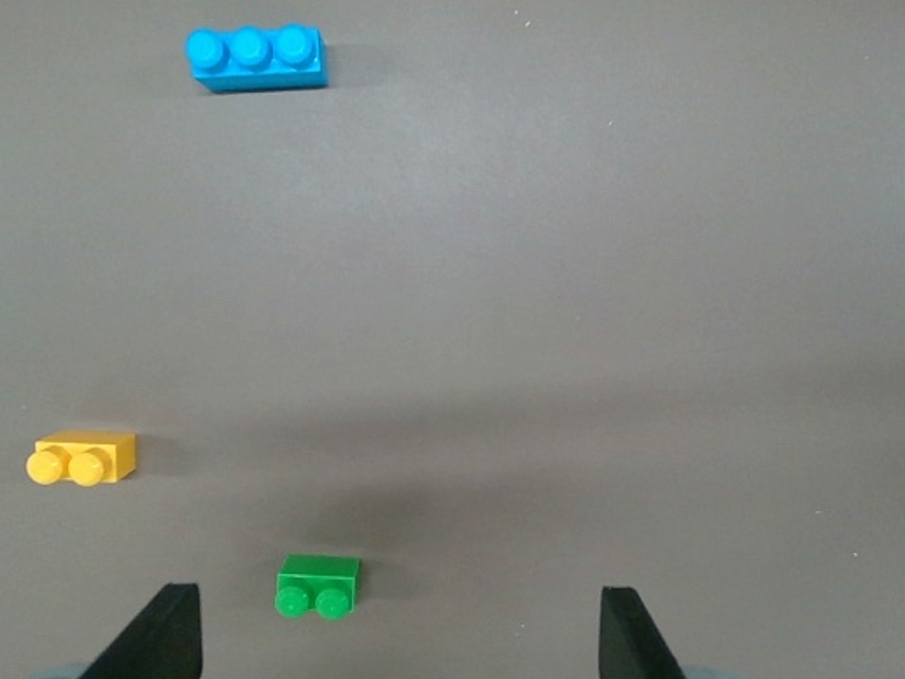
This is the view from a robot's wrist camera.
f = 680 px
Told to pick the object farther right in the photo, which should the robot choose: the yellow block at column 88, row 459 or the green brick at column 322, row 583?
the green brick
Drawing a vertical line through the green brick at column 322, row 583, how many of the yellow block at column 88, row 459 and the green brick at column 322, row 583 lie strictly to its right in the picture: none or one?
none
